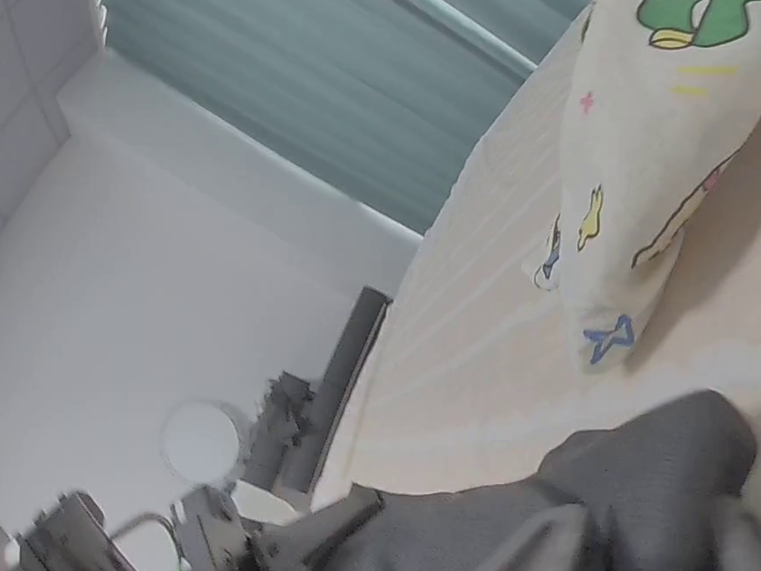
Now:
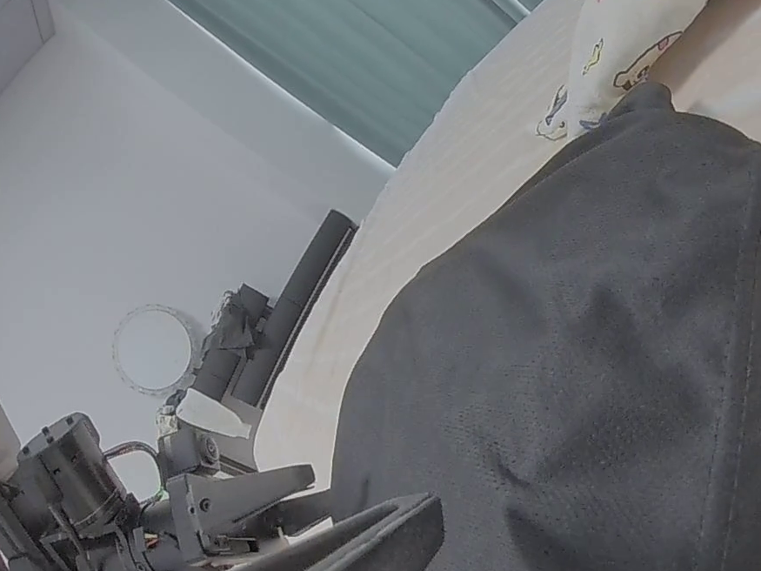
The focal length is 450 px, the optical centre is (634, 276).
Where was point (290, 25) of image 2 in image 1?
[298, 107]
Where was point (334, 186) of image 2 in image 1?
[364, 260]
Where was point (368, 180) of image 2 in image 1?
[397, 251]
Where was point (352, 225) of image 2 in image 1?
[386, 299]
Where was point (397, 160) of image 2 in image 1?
[422, 230]
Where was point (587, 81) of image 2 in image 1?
[586, 265]
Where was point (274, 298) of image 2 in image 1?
[315, 383]
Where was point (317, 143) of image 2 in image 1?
[342, 220]
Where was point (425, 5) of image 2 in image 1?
[429, 72]
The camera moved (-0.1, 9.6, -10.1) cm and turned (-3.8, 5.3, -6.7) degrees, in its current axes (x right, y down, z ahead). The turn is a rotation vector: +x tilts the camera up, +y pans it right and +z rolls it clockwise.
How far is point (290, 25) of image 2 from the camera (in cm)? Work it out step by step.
Match in image 1: (298, 107)
Lens distortion: too large to triangulate
Depth by eye: about 178.3 cm
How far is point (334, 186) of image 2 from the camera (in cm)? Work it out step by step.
Match in image 1: (364, 260)
Lens distortion: too large to triangulate
Depth by eye: about 238.7 cm
